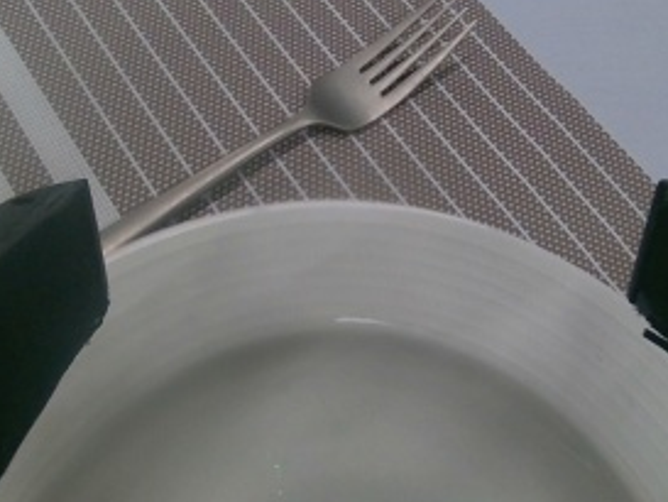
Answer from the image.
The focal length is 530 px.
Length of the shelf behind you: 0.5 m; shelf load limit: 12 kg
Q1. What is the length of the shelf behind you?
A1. 0.5 m

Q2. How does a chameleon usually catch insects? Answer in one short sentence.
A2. It shoots out its long, sticky tongue to grab them.

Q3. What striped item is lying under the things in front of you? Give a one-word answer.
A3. Placemat

Q4. Compared with the white plate at pixel [365, 419], is the metal fork at pixel [331, 106] closer to the camera?
A4. nope

Q5. is the spot at [170, 170] nearer to camera compared to the spot at [400, 393]
A5. nope

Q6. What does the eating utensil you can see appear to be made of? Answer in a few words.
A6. Silver-coloured metal

Q7. The spot at [196, 50] is how far from the camera in mm?
A7. approximately 181 millimetres

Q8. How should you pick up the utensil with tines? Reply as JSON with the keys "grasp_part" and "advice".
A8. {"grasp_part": "handle", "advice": "Close the jaws across the narrow handle and lift gently, keeping clear of the round dish beside it."}

Q9. What's the distance to the spot at [468, 415] from the camera position in mm?
A9. approximately 136 millimetres

